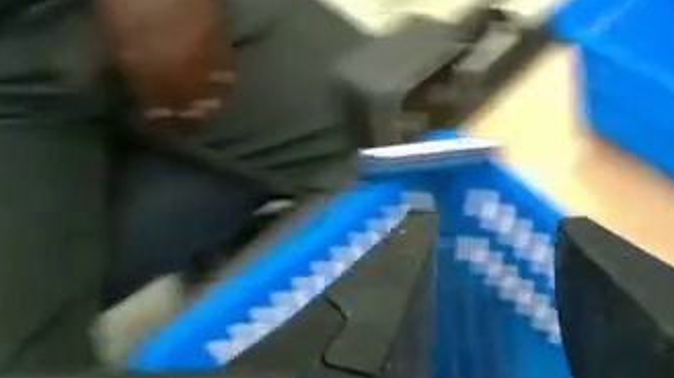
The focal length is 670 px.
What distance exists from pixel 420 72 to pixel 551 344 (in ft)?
0.325

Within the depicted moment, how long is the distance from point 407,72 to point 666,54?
0.451ft

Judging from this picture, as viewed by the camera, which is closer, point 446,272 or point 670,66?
point 446,272

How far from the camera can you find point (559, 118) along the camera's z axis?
0.274 meters

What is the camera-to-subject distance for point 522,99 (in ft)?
0.930

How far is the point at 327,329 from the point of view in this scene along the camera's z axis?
69 millimetres

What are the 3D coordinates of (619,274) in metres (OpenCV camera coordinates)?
(0.033, 0.010, 0.075)

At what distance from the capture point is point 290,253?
0.630 ft

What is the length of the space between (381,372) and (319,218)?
138mm

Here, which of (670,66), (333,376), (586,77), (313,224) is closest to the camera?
(333,376)

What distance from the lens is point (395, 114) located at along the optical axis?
0.759 ft

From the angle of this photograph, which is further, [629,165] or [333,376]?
[629,165]

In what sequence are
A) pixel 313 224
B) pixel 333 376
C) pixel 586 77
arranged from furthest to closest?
pixel 586 77 > pixel 313 224 > pixel 333 376

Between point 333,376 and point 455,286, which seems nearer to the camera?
point 333,376

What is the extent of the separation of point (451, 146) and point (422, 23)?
0.072m

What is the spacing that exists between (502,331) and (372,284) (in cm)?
14.4

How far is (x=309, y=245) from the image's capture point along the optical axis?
0.193m

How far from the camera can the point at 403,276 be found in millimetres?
81

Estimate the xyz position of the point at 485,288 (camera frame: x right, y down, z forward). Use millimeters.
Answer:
(48, 32, 213)

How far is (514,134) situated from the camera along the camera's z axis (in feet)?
0.894

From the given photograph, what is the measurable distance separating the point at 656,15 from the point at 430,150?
16.0cm

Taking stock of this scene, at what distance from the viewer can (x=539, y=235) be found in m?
0.189

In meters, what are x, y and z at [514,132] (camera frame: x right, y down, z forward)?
(0.075, -0.024, 0.273)
